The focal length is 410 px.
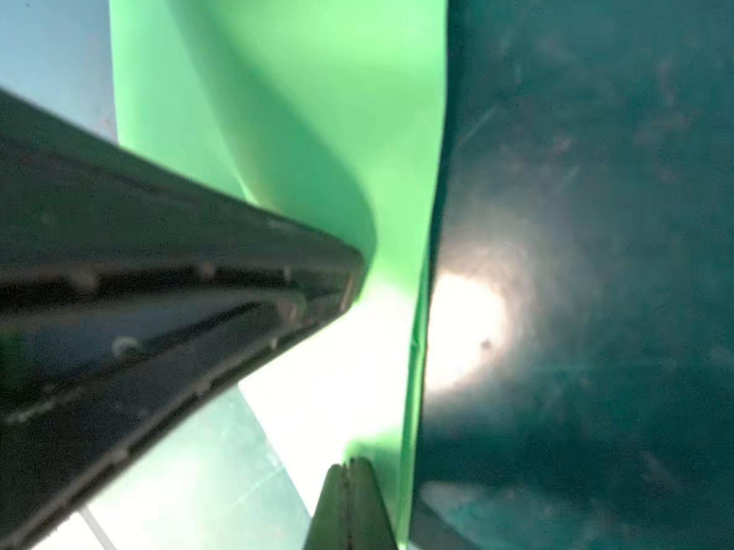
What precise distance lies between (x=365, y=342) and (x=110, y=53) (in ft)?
0.329

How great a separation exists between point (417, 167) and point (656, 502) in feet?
0.196

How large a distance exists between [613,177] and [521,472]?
0.159 ft

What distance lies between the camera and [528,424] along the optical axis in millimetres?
73

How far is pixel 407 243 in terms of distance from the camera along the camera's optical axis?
74mm

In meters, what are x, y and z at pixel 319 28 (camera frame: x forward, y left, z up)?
(0.071, 0.008, 0.041)

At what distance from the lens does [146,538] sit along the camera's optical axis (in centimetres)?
17.4

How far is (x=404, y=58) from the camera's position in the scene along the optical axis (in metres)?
0.065

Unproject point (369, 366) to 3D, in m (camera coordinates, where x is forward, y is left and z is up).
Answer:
(0.086, 0.000, -0.017)

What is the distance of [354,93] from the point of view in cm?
7.1

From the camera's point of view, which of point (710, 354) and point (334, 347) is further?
point (334, 347)

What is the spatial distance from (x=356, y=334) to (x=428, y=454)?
0.027 meters

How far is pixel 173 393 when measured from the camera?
0.064 m

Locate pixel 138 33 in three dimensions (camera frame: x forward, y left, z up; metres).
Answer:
(0.098, 0.058, 0.057)

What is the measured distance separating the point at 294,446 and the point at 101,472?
0.168ft

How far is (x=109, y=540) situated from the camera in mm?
197

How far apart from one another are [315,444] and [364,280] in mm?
44

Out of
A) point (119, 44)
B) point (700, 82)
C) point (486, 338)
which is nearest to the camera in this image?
point (700, 82)

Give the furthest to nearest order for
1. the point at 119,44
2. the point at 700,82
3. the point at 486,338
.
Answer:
the point at 119,44, the point at 486,338, the point at 700,82

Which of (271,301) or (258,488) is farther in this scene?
(258,488)

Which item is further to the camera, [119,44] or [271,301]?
[119,44]

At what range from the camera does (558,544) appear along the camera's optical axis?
0.076 meters

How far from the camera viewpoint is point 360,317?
83mm
